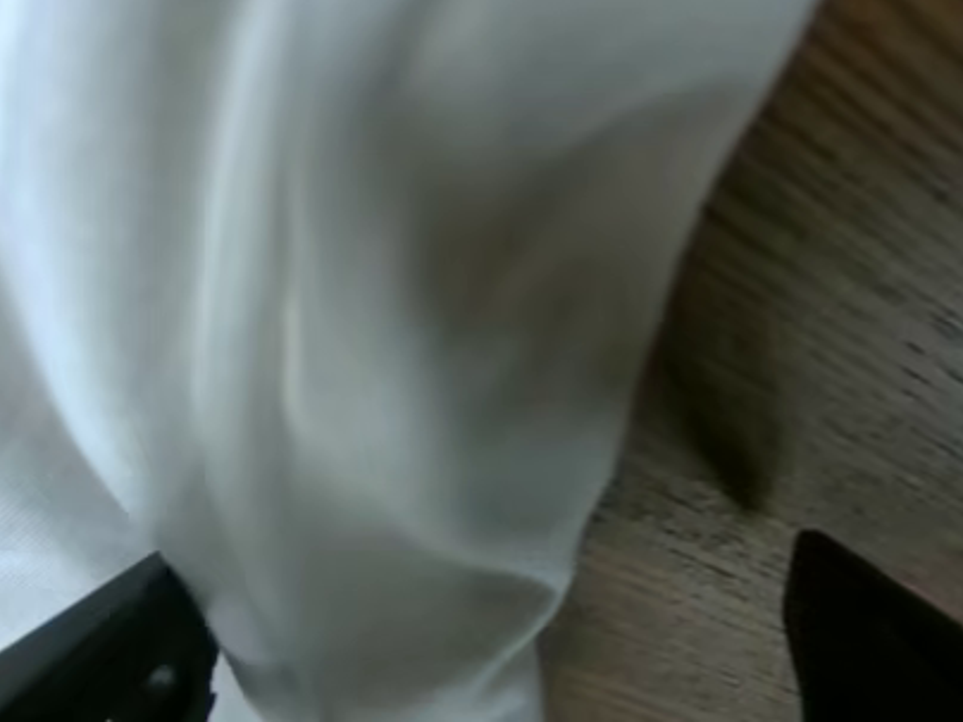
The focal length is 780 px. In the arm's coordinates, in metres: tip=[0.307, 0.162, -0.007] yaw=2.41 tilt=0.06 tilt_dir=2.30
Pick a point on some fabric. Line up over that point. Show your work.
Fabric: at (237, 141)
Going straight down, the gripper lands at: (503, 556)
Offset right in the picture ≈ -0.025 m
Offset up in the picture ≈ 0.053 m
Picture right, in the arm's axes = (cos(yaw), sin(yaw)) = (cos(2.41), sin(2.41)) = (-0.744, 0.668)
Picture up, in the arm's axes = (-sin(yaw), cos(yaw)) = (-0.668, -0.744)
Move = offset right * picture right + offset up * picture up = -0.025 * (-0.744, 0.668) + 0.053 * (-0.668, -0.744) = (-0.017, -0.056) m
New position = tip + move = (0.307, 0.162) + (-0.017, -0.056) = (0.290, 0.106) m
Distance to move = sqrt((-0.017)^2 + (-0.056)^2) = 0.059 m
Lined up to begin with (within 0.02 m)? 0.059 >= 0.02, so no
